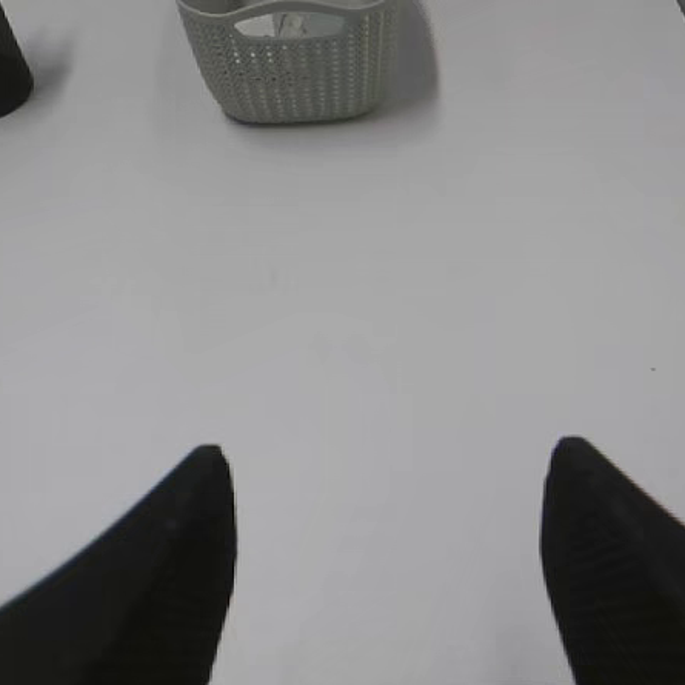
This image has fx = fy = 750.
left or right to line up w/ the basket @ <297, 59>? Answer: left
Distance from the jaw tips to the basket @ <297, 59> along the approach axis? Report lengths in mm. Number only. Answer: 421
